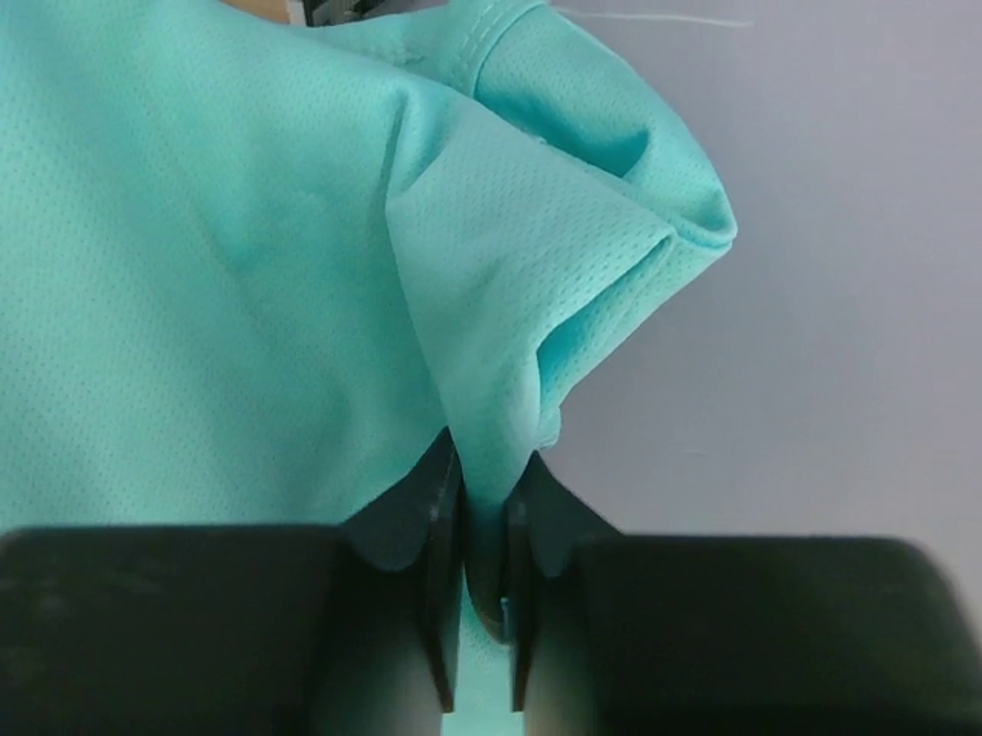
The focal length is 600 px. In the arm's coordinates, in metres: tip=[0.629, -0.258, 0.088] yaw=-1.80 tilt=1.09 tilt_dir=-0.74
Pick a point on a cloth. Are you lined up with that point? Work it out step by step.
Cloth: pixel (298, 252)
Where the gripper would land if lowered straight down: (404, 429)
Error right in the picture: about -0.024 m
Error up in the picture: about 0.051 m
Picture right, in the arm's axes = (cos(yaw), sin(yaw)) = (cos(-1.80), sin(-1.80)) = (-0.227, -0.974)
Picture up, in the arm's axes = (-sin(yaw), cos(yaw)) = (0.974, -0.227)
Move = error right * picture right + error up * picture up = -0.024 * (-0.227, -0.974) + 0.051 * (0.974, -0.227) = (0.055, 0.012) m
New position = tip + move = (0.629, -0.258) + (0.055, 0.012) = (0.684, -0.246) m
Distance to move = sqrt(0.055^2 + 0.012^2) = 0.056 m
Lined up (within 0.02 m)? 0.056 >= 0.02, so no
